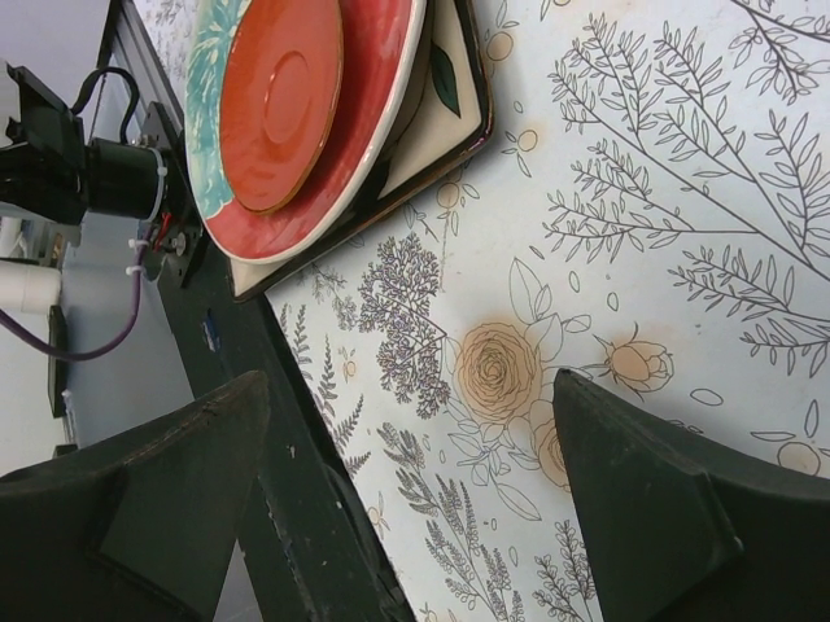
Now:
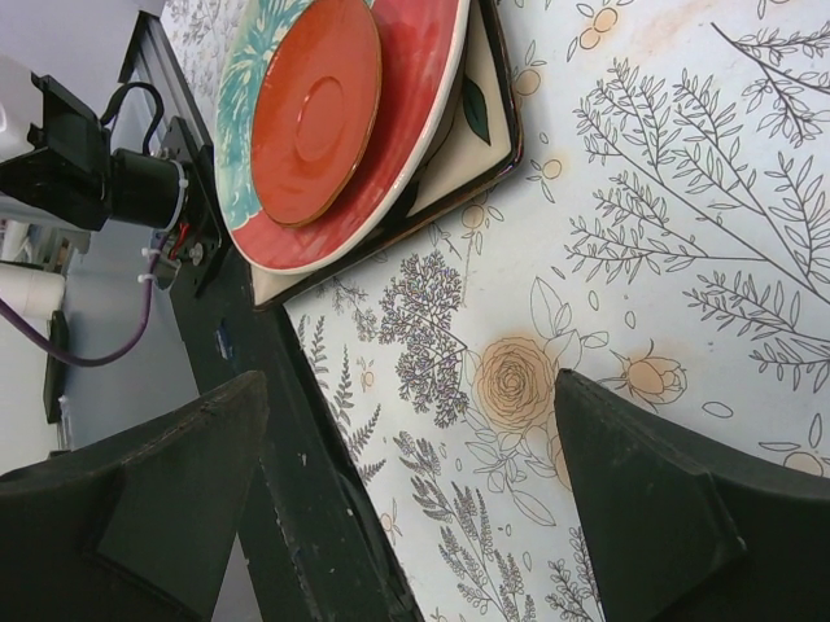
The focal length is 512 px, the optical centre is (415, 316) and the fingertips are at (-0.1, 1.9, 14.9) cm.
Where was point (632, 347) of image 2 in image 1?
[615, 331]
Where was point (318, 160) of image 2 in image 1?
[286, 141]
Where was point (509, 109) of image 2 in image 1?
[477, 77]
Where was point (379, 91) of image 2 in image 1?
[341, 64]
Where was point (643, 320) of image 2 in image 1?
[627, 302]
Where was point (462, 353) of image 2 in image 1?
[442, 340]
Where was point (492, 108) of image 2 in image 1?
[460, 76]
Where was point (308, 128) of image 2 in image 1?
[275, 108]
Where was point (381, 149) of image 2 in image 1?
[349, 127]
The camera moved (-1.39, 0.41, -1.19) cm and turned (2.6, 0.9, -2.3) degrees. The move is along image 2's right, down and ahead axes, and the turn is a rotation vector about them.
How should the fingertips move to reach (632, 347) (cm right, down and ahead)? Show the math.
Match in image 1: (615, 331)
Lens distortion: small
Without the rotation = (615, 331) rotated by (-2.6, -0.9, 2.3) degrees = (605, 362)
Disparity in x = 605 - 632 = -27 px
Pixels from centre = 605 - 415 = 190 px
Depth = (focal length * move right - pixels from centre * move ahead) / disparity = (512 * (-1.39) - 190 * (-1.19)) / (-27) = (-711.68 - (-226.1)) / (-27) = -485.58 / (-27) = 18.0 cm
Right of the camera = (x - centre x) * depth / focal length = (632 - 415) * 18.0 / 512 = 7.6 cm
Down from the camera = (y - centre y) * depth / focal length = (347 - 316) * 18.0 / 512 = 1.1 cm
From the fingertips = (right, down, depth) - fingertips = (7.6, 1.1, 18.0) - (-0.1, 1.9, 14.9) = (7.7, -0.8, 3.1) cm
Between the fingers? no
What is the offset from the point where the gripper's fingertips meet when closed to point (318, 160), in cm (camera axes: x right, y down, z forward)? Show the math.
Match in image 1: (286, 141)
Lens distortion: small
Without the rotation = (286, 141) rotated by (-2.6, -0.9, 2.3) degrees = (286, 161)
Disparity in x = 286 - 318 = -32 px
Pixels from centre = 286 - 415 = -129 px
Depth = (focal length * move right - pixels from centre * move ahead) / disparity = (512 * (-1.39) - (-129) * (-1.19)) / (-32) = (-711.68 - 153.51) / (-32) = -865.19 / (-32) = 27.0 cm
Right of the camera ≈ -5.2 cm
Down from the camera ≈ -8.4 cm
From the fingertips = (right, down, depth) - fingertips = (-5.2, -8.4, 27.0) - (-0.1, 1.9, 14.9) = (-5.1, -10.3, 12.1) cm
Between the fingers? no
